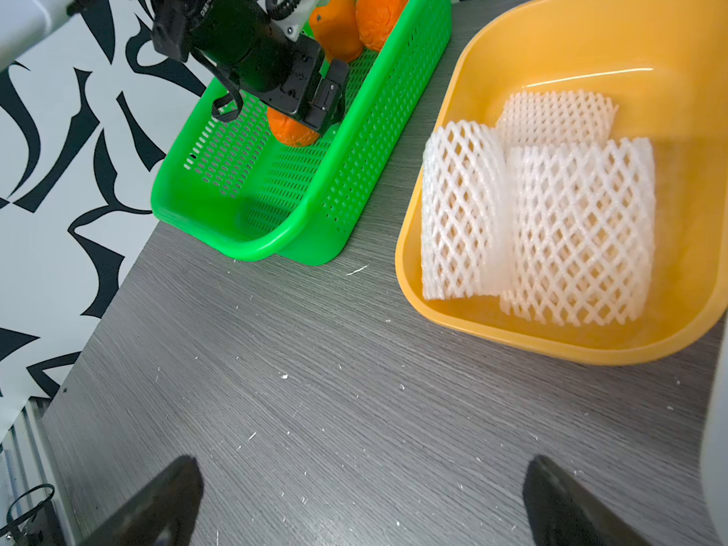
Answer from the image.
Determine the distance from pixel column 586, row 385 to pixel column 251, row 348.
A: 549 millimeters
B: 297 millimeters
B
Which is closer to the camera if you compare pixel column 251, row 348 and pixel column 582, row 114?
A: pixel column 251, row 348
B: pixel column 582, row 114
B
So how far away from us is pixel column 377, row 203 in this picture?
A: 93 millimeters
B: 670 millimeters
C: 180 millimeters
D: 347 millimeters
D
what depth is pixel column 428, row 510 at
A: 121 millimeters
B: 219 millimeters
B
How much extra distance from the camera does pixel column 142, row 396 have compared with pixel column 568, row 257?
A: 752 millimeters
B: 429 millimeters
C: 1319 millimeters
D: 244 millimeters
D
